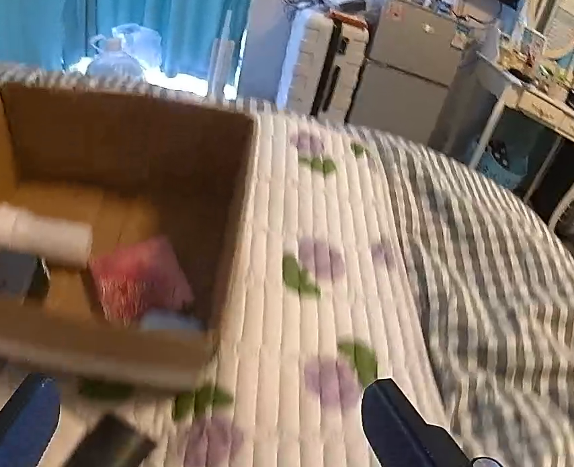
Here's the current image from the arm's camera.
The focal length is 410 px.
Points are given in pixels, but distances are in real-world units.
The direct distance between the point at (276, 299) and the point at (53, 26) works out to 2003 millimeters.
The z-distance from the camera to the point at (276, 299) is 332 millimeters.
Of the point at (113, 366) and the point at (462, 290), the one nearer the lens is the point at (113, 366).
Looking at the point at (521, 152) and the point at (53, 26), what sits nearer the lens is the point at (53, 26).
The estimated distance from the point at (113, 366) to the point at (521, 152) is 2328 millimeters.
From the viewpoint of this photo, the point at (357, 280) is 368 millimeters away.
